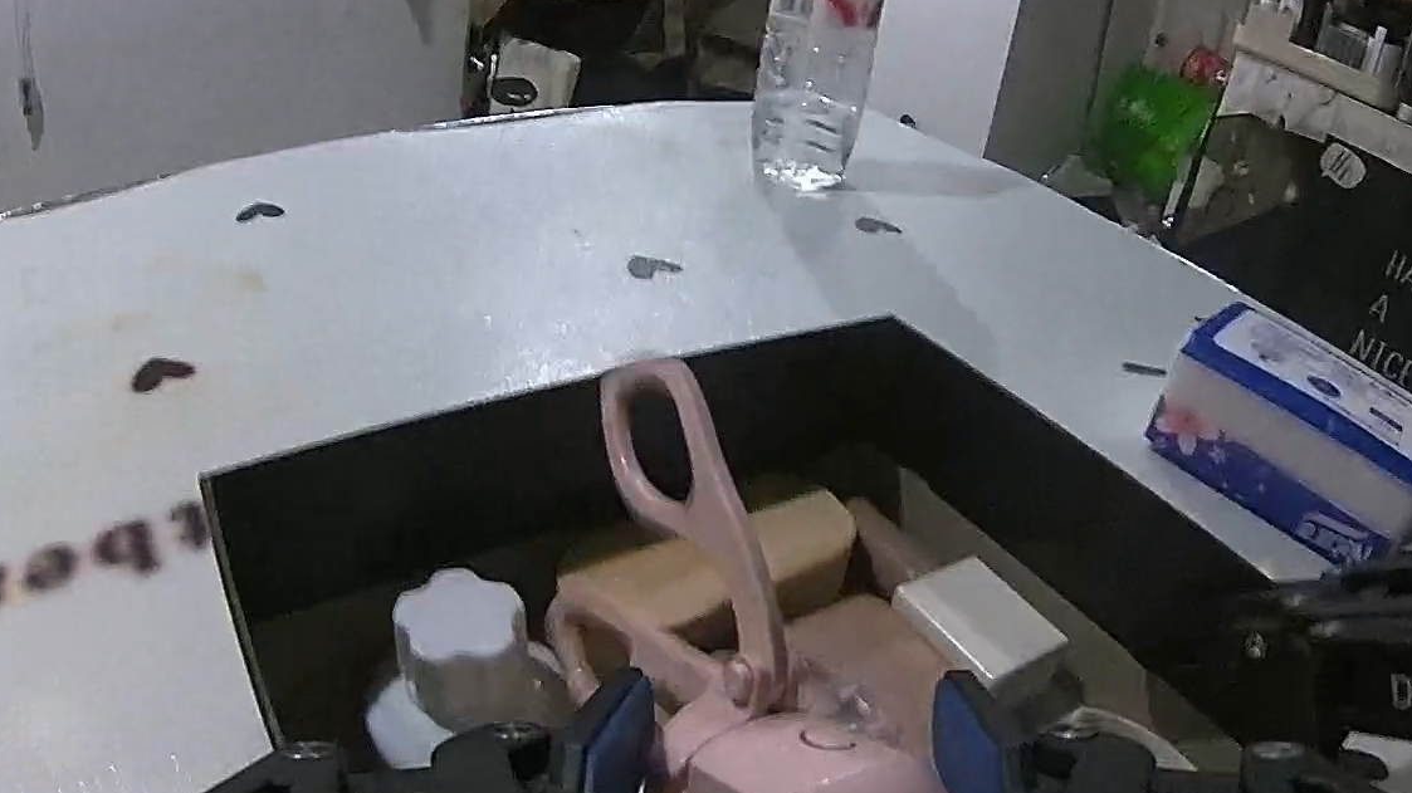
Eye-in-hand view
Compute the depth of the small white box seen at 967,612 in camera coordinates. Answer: 243 mm
